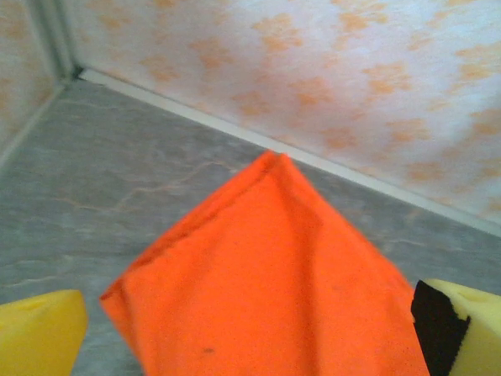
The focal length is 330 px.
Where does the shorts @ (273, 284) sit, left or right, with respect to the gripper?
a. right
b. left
a
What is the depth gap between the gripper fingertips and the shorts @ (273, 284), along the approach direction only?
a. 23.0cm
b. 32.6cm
a
